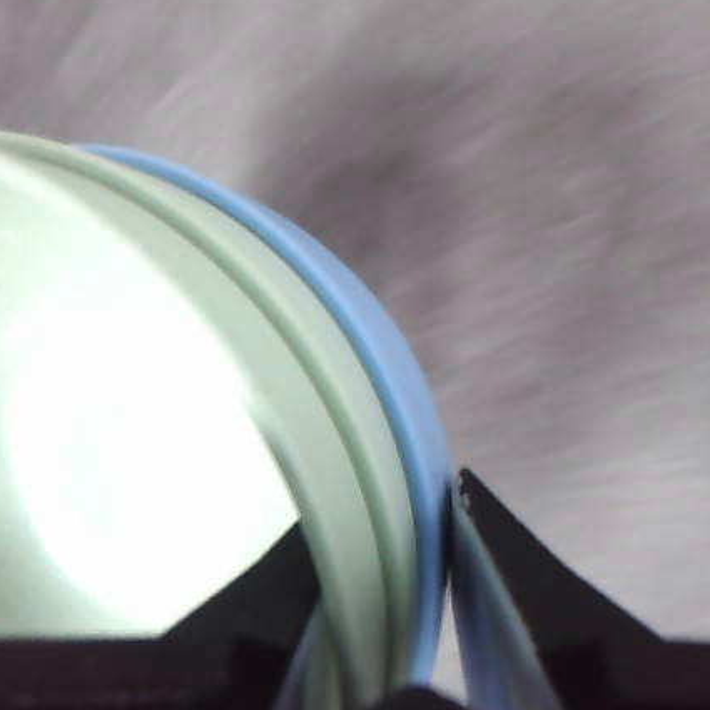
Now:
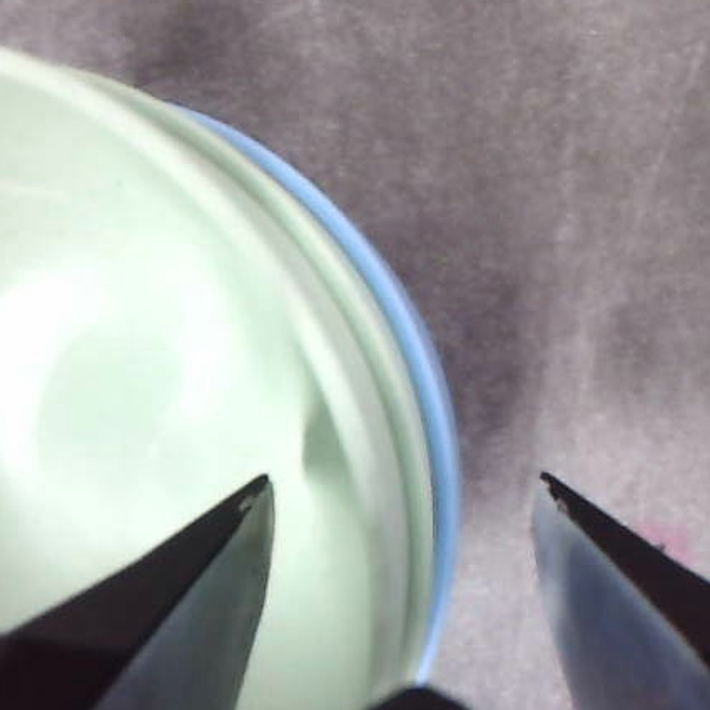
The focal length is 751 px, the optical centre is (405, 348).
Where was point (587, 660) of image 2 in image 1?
on the gripper
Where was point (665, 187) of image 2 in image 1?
out of view
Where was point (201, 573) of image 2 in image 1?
on the gripper
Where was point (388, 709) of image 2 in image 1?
on the gripper
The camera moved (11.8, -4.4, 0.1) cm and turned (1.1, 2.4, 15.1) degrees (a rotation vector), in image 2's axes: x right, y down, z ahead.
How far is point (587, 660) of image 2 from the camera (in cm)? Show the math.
Same point in image 1: it moves with the camera, so can't triangulate
Estimated depth ≈ 10.6 cm
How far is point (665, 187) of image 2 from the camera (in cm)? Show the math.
Same point in image 1: out of view, so can't triangulate
Estimated depth ≈ 15.4 cm
